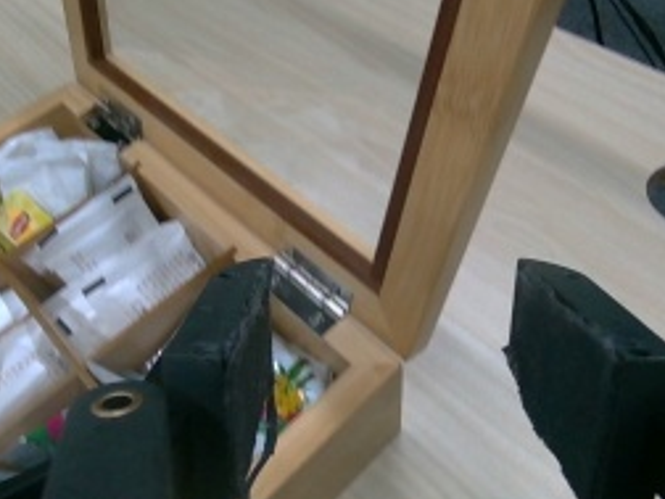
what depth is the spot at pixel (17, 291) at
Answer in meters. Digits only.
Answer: 0.225
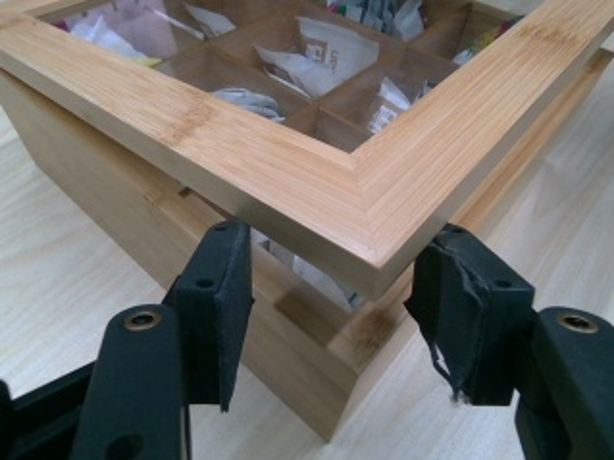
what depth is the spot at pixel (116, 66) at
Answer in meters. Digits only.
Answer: 0.141
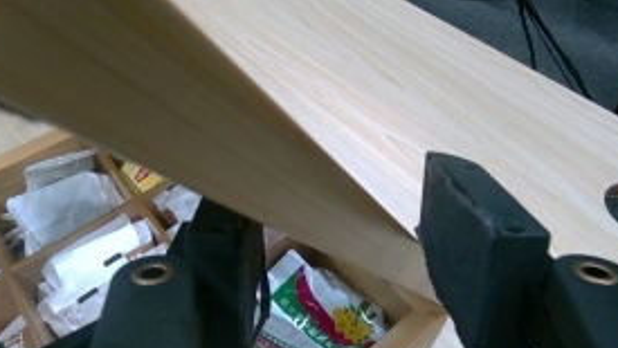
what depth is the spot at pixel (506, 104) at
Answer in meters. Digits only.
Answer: 0.427
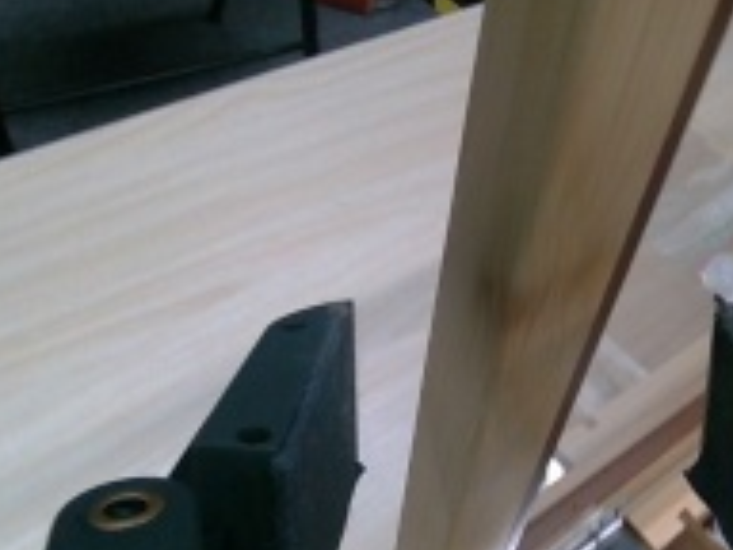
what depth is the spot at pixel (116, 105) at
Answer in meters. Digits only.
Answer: 1.358
